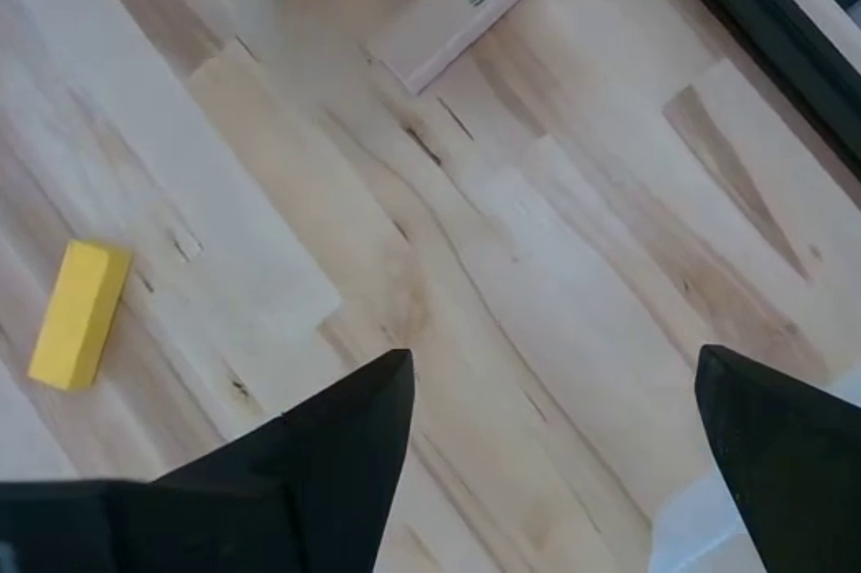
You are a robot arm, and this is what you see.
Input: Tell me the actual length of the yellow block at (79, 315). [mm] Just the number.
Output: 78
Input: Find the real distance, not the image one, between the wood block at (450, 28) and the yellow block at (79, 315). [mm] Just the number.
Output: 236
